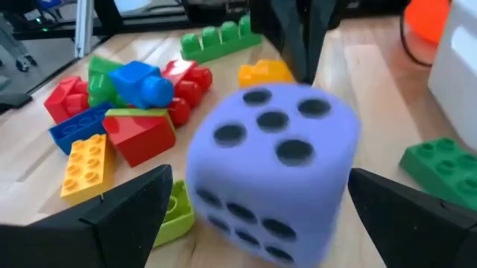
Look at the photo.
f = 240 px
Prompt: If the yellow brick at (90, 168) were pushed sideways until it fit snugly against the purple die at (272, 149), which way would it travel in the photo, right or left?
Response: right

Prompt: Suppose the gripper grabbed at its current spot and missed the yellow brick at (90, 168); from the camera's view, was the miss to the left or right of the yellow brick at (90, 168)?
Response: right

